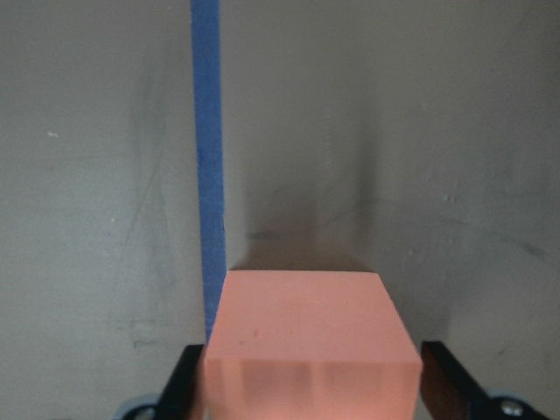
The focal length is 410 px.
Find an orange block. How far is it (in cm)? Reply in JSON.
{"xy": [308, 345], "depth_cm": 11.7}
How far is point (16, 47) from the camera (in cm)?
14.9
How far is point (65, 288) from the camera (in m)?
0.176
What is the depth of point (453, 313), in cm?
17.5
